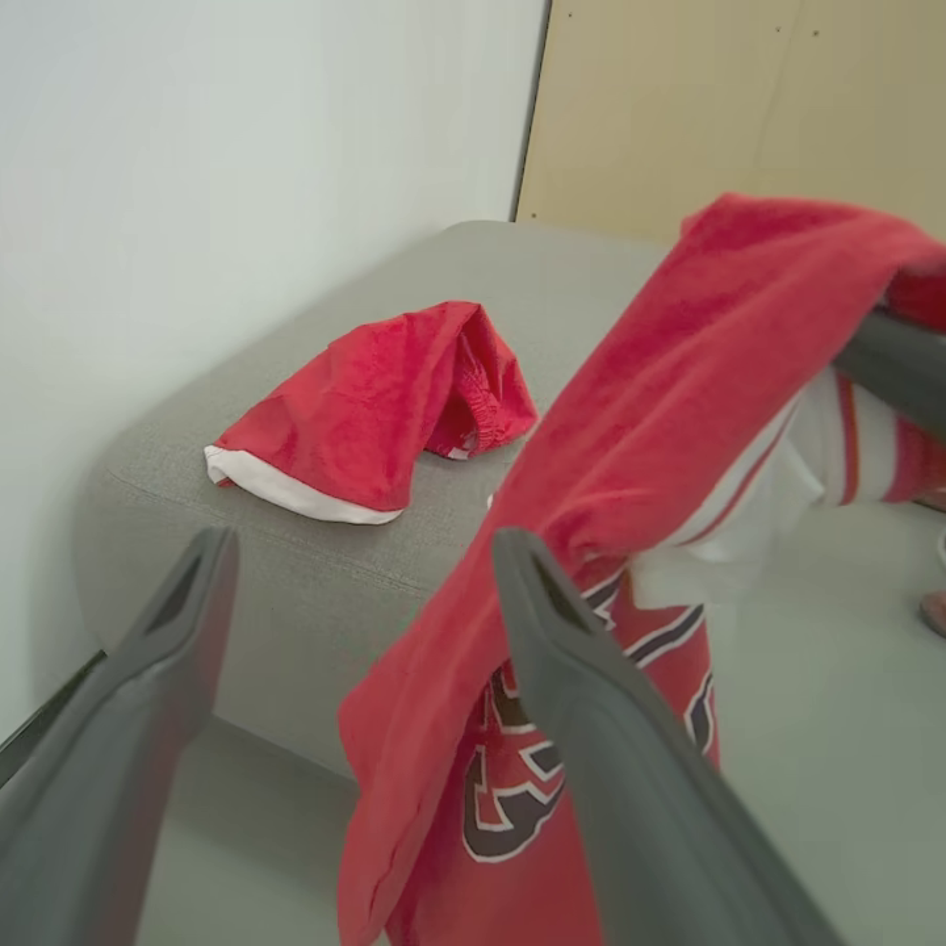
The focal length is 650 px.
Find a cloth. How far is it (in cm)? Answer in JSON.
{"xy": [410, 389], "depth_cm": 46.6}
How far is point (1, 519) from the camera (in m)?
0.56
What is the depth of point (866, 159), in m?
1.53
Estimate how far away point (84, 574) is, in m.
0.59
